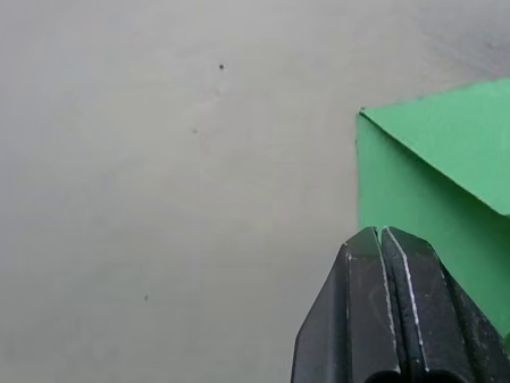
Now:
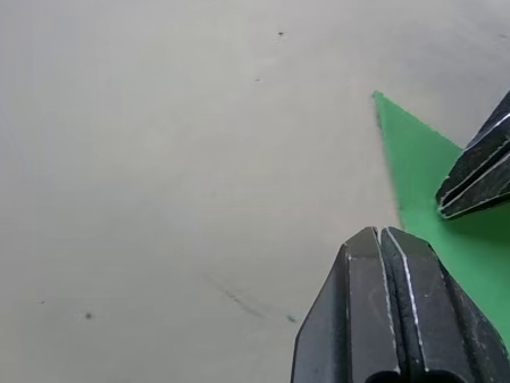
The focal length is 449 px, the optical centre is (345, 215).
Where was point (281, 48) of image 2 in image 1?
[223, 80]
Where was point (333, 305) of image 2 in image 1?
on the gripper
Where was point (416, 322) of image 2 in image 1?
on the gripper
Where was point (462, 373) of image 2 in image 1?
on the gripper
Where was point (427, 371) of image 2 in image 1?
on the gripper
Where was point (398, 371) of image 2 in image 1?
on the gripper
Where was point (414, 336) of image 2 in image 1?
on the gripper
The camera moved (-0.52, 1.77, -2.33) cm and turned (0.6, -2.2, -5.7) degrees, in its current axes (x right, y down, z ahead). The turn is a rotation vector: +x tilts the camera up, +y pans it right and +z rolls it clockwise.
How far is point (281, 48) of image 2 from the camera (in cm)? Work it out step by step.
In image 1: (223, 80)
Lens distortion: small
Without the rotation = (223, 80) rotated by (-0.6, 2.2, 5.7) degrees = (255, 76)
Parallax in y = 76 - 48 = 28 px
Pixels from centre = 76 - 215 = -139 px
Depth = (focal length · move down - pixels from centre · move ahead) / parallax = (449 · 1.77 - (-139) · (-2.33)) / 28 = (794.73 - 323.87) / 28 = 470.86 / 28 = 16.8 cm
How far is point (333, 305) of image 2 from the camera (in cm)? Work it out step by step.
In image 1: it moves with the camera, so can't triangulate
Depth by eye ≈ 6.8 cm
